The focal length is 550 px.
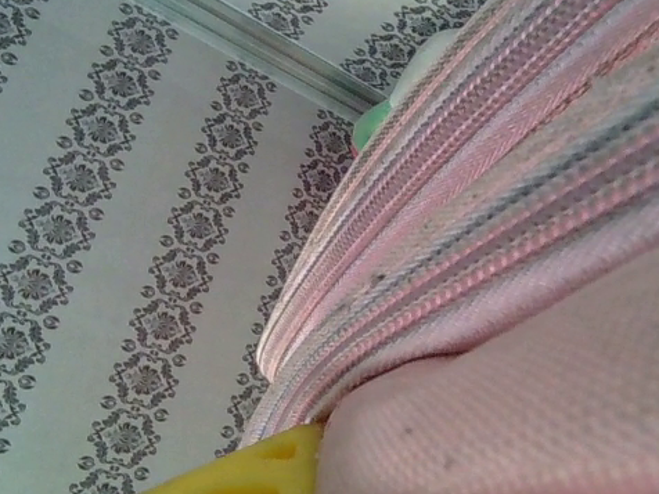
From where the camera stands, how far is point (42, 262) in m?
0.54

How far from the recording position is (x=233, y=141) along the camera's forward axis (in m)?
0.66

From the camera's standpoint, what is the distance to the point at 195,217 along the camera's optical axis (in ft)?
2.04

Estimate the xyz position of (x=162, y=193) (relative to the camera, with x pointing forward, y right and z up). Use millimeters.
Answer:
(608, -187, 60)

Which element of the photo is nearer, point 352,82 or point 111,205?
point 111,205

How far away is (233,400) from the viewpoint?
0.61m

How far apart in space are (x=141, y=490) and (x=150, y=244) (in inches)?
10.03

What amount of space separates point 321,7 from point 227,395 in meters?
0.45

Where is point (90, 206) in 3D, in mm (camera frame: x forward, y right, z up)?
(568, -251, 42)

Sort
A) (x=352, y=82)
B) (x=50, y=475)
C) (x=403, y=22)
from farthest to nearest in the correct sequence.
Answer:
(x=352, y=82) → (x=403, y=22) → (x=50, y=475)

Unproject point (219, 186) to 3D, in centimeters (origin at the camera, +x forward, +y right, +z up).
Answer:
(64.3, -13.0, 7.2)

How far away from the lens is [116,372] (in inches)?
21.81

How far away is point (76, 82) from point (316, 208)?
31.1 cm

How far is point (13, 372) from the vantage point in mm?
509

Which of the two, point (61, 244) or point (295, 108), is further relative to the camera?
point (295, 108)

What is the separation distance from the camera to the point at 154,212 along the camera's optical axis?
0.60 metres

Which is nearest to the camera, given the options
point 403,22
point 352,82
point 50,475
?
point 50,475

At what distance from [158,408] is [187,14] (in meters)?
0.45

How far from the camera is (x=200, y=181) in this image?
63.2 centimetres

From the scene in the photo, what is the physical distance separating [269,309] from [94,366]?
0.656ft

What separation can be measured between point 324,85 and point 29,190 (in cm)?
37.7

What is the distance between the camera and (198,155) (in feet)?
2.09
